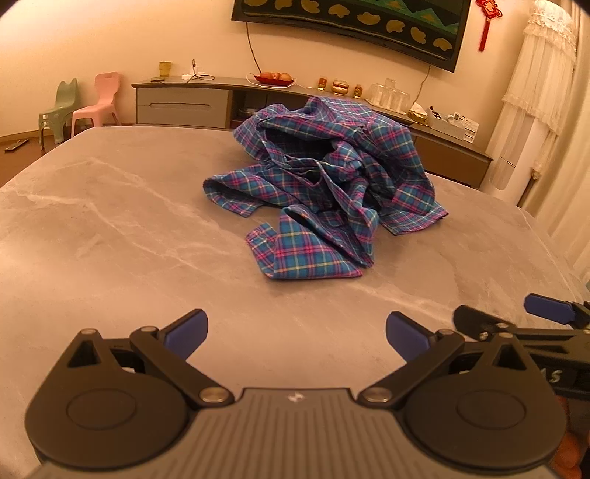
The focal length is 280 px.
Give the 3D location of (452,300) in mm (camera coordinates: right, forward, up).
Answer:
(189, 294, -61)

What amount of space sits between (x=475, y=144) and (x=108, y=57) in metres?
2.937

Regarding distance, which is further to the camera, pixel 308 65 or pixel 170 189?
pixel 308 65

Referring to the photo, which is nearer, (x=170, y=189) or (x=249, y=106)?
(x=170, y=189)

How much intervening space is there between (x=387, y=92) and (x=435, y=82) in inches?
15.52

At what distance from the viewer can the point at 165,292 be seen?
0.767 feet

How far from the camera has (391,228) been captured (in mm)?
374

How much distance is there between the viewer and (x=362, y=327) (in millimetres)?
245

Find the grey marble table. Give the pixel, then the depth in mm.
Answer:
[110,239], 269 mm

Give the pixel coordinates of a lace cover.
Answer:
(530, 110)

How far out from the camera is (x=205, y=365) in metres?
0.191

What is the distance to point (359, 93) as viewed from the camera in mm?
1534

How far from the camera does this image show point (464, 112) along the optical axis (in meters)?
1.509

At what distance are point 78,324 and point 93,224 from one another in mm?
155

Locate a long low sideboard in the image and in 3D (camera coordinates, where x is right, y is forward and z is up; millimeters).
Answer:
(184, 103), at (-677, 1356, 882)

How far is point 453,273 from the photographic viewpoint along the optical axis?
33.5cm

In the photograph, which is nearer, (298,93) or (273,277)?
(273,277)

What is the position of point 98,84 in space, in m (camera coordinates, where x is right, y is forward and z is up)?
(-1.638, 1.478, 1.375)

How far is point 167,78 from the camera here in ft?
4.601

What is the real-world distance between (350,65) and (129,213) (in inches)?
66.94
